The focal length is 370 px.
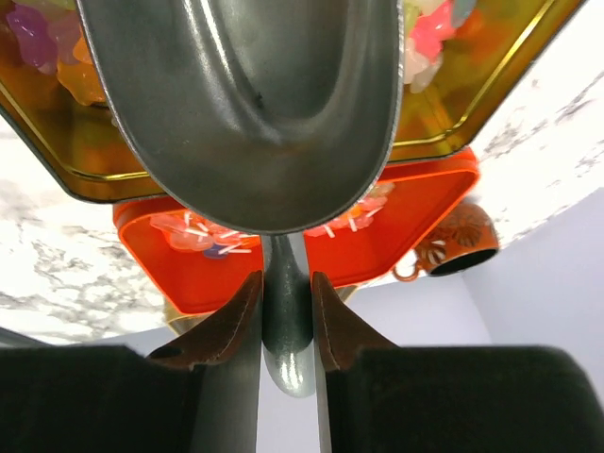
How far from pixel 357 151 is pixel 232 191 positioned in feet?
0.129

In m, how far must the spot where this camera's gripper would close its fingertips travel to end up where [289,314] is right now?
0.052

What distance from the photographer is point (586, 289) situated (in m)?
0.500

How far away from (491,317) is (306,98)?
2.310 ft

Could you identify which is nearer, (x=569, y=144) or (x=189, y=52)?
(x=189, y=52)

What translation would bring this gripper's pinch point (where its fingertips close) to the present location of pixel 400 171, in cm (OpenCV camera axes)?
(5.1, -4.6, 2.4)

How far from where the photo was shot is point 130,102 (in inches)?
4.06

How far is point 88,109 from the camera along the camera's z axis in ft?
0.475

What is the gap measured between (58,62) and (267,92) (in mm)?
73

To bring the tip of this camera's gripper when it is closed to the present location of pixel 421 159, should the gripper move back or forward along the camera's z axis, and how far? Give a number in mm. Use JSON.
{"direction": "forward", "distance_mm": 22}

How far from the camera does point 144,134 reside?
107 millimetres

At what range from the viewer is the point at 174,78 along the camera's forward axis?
0.109m

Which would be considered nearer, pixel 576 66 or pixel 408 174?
pixel 408 174

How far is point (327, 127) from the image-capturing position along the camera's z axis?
11.3 cm

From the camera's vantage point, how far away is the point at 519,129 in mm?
276

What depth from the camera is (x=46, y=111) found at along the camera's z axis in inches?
4.82

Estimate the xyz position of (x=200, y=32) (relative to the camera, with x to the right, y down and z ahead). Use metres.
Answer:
(-0.031, -0.057, 0.108)

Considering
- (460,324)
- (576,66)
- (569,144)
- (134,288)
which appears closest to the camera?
(576,66)

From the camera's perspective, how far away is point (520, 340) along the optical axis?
0.625m

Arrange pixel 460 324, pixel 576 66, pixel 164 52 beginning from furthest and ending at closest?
pixel 460 324 → pixel 576 66 → pixel 164 52

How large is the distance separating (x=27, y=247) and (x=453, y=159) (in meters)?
0.289

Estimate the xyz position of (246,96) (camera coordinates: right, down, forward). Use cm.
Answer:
(-1.9, -4.2, 11.8)

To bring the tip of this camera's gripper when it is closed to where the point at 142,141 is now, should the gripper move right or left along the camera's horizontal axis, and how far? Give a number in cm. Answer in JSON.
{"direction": "left", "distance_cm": 4.1}

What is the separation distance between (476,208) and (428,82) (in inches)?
8.38

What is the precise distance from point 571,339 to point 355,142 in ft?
1.958

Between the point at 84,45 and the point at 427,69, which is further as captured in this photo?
the point at 427,69

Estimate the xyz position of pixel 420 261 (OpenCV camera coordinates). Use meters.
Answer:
(0.118, 0.034, 0.377)
